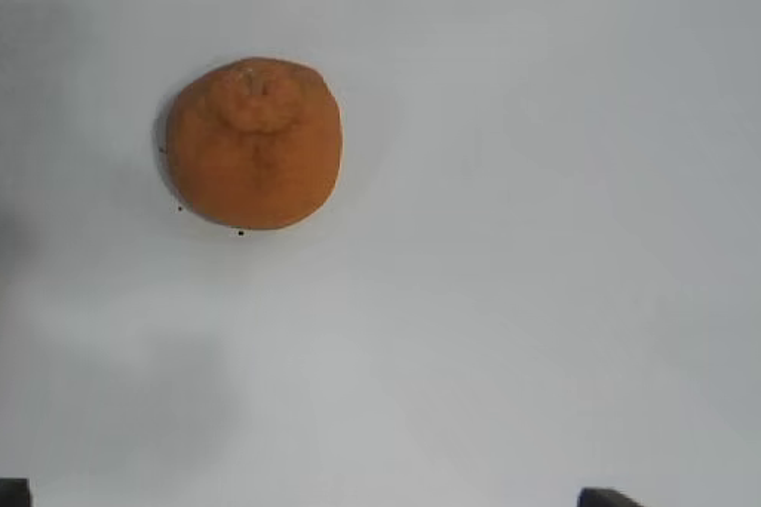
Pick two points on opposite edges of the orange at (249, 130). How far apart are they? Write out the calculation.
Real size ≈ 6.5 cm
Endpoints: (249, 58), (249, 229)
Size in pixels = 229 - 58 = 171 px
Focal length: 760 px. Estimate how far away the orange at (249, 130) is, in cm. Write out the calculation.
Distance = focal length × real size / size in pixels = 760 × 6.5 / 171 = 28.9 cm
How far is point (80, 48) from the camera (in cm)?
33.0
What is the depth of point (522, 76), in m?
0.322
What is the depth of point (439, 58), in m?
0.323
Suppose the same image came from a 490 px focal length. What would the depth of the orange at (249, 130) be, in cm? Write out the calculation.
Distance = focal length × real size / size in pixels = 490 × 6.5 / 171 = 18.6 cm
